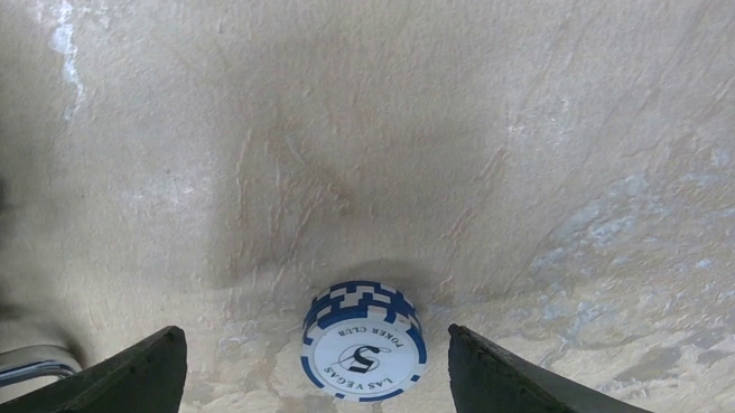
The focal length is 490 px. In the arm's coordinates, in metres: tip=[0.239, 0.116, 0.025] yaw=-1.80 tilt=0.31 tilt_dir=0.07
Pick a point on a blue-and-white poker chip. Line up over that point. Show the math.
Blue-and-white poker chip: pixel (364, 347)
Spot straight below the gripper: (317, 334)
Error right in the image ≈ 0.014 m
Error up in the image ≈ -0.004 m
Image right, in the arm's axes = (cos(yaw), sin(yaw)) = (cos(-1.80), sin(-1.80)) = (-0.227, -0.974)
Image up, in the arm's axes = (-sin(yaw), cos(yaw)) = (0.974, -0.227)
Move = error right × image right + error up × image up = 0.014 × (-0.227, -0.974) + (-0.004) × (0.974, -0.227) = (-0.007, -0.013) m
Target = tip + move = (0.239, 0.116) + (-0.007, -0.013) = (0.232, 0.103) m
Distance to move = √((-0.007)² + (-0.013)²) = 0.015 m
Already lined up (within 0.02 m)? 0.015 < 0.02, so yes
